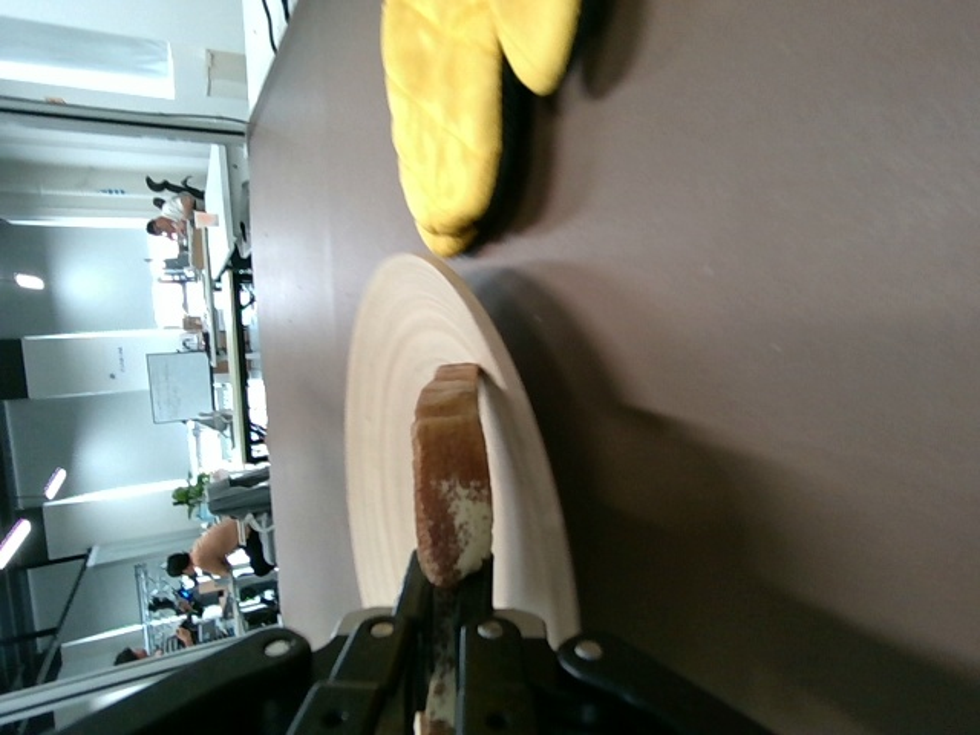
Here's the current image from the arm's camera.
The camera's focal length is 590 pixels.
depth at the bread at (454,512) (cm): 13.8
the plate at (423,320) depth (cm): 31.0
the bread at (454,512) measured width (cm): 1.8
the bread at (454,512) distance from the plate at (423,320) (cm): 18.3
